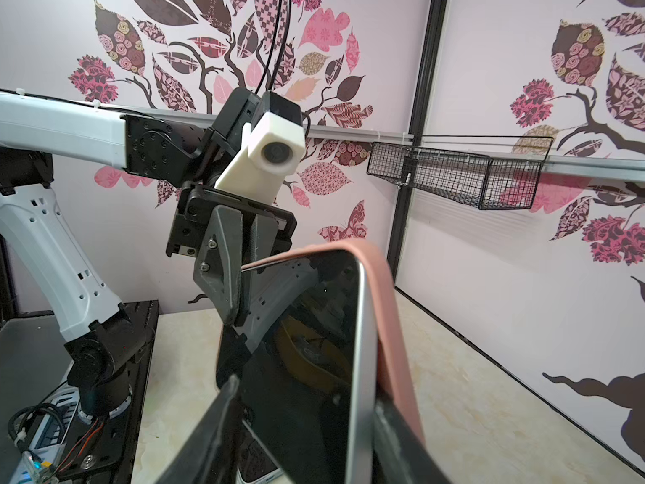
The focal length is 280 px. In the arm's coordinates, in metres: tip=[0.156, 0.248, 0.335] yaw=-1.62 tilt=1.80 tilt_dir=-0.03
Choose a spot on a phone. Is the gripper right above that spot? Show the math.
Phone: at (313, 339)
Spot straight below the gripper: (302, 394)
Offset right in the image ≈ 0.002 m
Offset up in the image ≈ 0.005 m
Image right, in the arm's axes = (cos(yaw), sin(yaw)) = (cos(-1.62), sin(-1.62)) = (-0.049, -0.999)
Image up, in the arm's axes = (-sin(yaw), cos(yaw)) = (0.999, -0.049)
Move = offset right × image right + offset up × image up = 0.002 × (-0.049, -0.999) + 0.005 × (0.999, -0.049) = (0.005, -0.002) m
Target = tip + move = (0.156, 0.248) + (0.005, -0.002) = (0.161, 0.246) m
Length of the move = √(0.005² + (-0.002)²) = 0.005 m
Lined up (within 0.02 m)? 0.005 < 0.02, so yes
